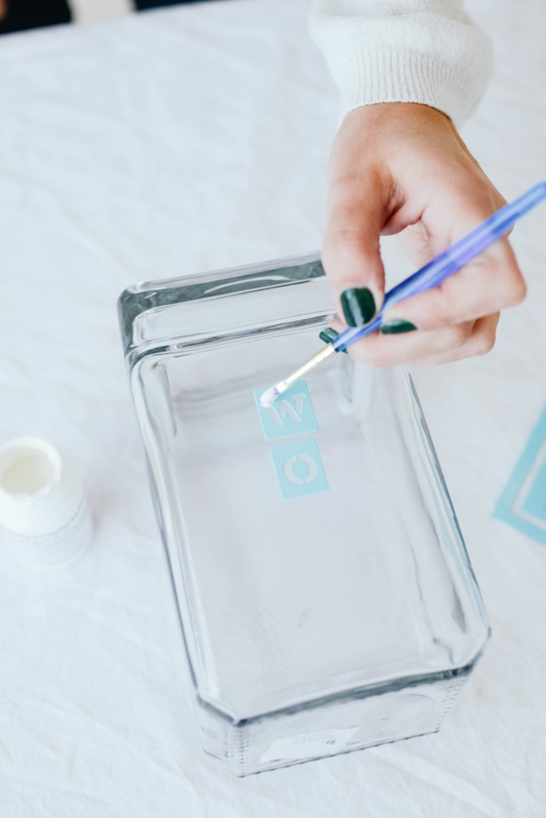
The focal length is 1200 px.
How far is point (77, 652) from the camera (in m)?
0.635
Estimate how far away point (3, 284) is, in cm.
72.6
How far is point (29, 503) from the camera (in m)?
0.584
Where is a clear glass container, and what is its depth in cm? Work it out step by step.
Pixel: (295, 521)
Endpoints: (217, 272), (368, 742)
Size in the image = sqrt((368 - 217)^2 + (742 - 272)^2) = 494 px
Physical size: about 24.5 cm
Depth = focal length * physical size / size in the image = 1200 * 24.5 / 494 = 59.5 cm
